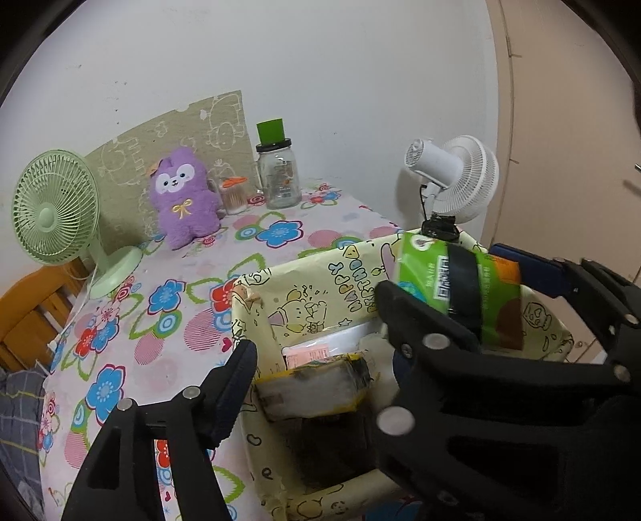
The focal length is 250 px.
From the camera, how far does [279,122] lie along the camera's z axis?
1.305ft

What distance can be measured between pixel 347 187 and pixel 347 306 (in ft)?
1.877

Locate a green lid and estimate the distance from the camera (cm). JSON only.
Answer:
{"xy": [271, 132], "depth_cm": 40.3}

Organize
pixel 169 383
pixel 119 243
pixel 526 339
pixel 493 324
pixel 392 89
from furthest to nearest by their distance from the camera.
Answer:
pixel 392 89
pixel 119 243
pixel 169 383
pixel 526 339
pixel 493 324

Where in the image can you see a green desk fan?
(55, 213)

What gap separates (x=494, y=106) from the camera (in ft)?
2.224

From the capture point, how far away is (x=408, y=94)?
574 millimetres

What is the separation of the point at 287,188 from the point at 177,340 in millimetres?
352

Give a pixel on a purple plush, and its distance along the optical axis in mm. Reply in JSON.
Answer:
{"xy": [184, 196], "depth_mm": 408}

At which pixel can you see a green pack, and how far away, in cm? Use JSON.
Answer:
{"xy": [432, 273], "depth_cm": 10.8}

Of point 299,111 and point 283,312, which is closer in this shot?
point 283,312

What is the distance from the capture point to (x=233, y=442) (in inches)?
6.54

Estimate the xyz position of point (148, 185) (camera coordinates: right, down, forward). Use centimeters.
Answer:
(-41.8, -22.5, 44.9)

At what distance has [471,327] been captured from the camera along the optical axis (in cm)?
9.4

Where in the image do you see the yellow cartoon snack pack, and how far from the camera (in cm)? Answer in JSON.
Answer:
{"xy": [316, 387], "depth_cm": 10.8}

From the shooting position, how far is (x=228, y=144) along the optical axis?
1.612 feet

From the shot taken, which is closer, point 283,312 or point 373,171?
point 283,312

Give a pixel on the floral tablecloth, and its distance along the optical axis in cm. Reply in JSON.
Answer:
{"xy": [168, 321], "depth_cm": 28.5}

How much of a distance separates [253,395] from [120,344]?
30.0 cm

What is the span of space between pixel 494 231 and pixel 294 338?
4.036ft

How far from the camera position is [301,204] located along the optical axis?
499 mm

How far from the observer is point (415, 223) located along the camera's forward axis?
90.3cm

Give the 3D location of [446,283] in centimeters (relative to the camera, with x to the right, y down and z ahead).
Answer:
(5.7, 0.2, 10.5)
